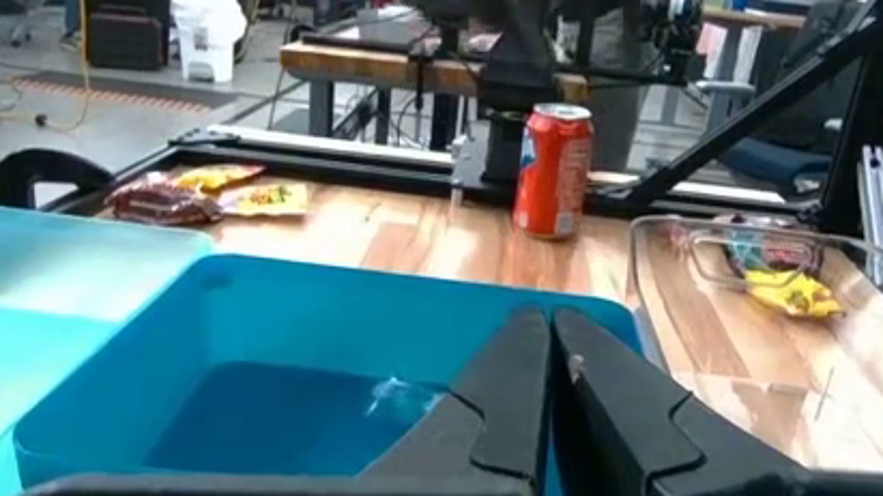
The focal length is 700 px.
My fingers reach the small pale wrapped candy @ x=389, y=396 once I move 7.0 cm to the left, 18.0 cm down and 25.1 cm forward.
